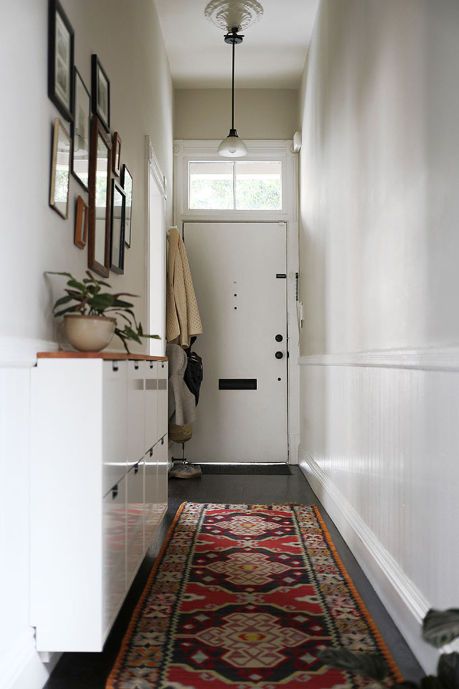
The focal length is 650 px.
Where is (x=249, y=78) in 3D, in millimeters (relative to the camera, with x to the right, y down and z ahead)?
(163, -2199, 5367)

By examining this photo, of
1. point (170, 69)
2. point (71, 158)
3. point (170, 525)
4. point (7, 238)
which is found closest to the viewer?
point (7, 238)

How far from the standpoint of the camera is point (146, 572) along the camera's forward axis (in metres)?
2.67

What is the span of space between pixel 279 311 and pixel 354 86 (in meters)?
2.63

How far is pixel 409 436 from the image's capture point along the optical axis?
203cm

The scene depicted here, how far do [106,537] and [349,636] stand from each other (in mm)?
846

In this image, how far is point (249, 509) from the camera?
12.5 feet

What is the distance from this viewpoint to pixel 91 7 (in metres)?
2.54

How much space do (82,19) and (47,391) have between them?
57.9 inches

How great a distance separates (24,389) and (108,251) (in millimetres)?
1208

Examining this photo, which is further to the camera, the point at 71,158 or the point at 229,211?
the point at 229,211

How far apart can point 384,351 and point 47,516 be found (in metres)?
1.31

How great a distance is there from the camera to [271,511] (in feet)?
12.3

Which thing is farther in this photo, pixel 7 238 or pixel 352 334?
pixel 352 334

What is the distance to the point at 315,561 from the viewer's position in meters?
2.82

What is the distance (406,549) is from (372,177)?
1.45 meters

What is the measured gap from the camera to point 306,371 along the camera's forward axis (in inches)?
193

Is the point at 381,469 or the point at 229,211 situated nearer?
the point at 381,469

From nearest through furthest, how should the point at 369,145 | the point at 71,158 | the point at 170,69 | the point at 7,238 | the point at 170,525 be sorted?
the point at 7,238, the point at 71,158, the point at 369,145, the point at 170,525, the point at 170,69

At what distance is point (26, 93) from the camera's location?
67.1 inches

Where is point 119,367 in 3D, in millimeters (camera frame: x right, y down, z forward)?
(-335, 71, 1982)

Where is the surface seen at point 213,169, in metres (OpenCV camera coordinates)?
(-0.14, -1.51, 5.59)

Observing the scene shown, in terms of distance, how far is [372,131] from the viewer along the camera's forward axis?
104 inches
